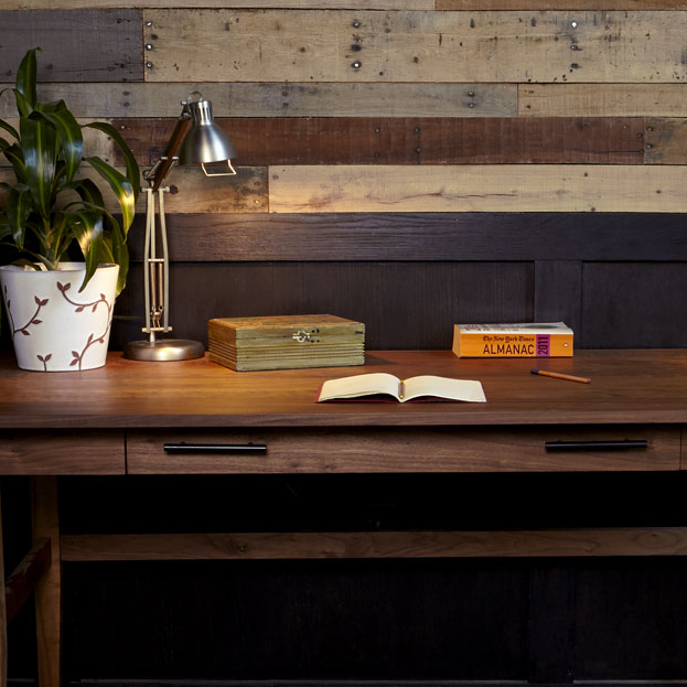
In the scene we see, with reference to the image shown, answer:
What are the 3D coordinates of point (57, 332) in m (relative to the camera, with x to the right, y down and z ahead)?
(-0.55, -0.02, 2.35)

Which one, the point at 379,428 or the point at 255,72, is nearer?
the point at 379,428

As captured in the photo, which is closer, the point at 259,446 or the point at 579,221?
the point at 259,446

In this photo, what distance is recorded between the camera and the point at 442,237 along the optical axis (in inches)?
105

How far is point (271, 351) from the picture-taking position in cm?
239

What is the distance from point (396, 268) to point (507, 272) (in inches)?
9.7

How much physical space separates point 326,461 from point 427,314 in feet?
2.37

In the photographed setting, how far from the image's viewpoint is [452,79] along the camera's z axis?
2.64m

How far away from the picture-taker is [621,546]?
255 centimetres

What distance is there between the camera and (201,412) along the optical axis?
199 cm

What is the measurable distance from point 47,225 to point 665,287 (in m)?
1.32

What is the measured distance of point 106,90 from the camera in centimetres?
265

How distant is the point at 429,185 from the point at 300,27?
432mm

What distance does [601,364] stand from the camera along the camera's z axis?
7.99 ft

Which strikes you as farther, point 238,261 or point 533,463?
point 238,261

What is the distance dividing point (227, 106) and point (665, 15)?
96 centimetres

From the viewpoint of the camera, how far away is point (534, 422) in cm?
199

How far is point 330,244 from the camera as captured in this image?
8.74 feet

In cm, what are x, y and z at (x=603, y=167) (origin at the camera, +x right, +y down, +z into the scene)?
(57, -39, 265)

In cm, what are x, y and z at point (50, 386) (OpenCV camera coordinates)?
(-53, 8, 223)

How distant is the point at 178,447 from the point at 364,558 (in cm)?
78
